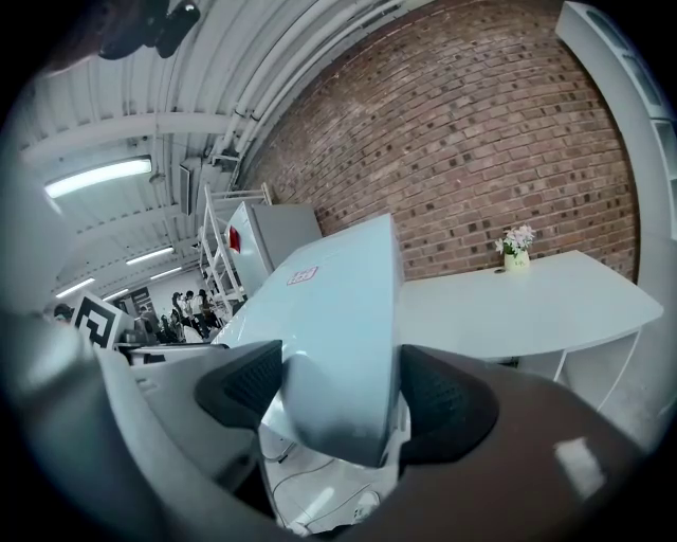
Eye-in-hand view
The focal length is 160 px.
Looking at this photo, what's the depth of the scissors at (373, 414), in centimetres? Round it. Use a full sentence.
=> I don't see any scissors in this image.
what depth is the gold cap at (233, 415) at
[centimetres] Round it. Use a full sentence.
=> I can't tell, because I don't see any gold cap.
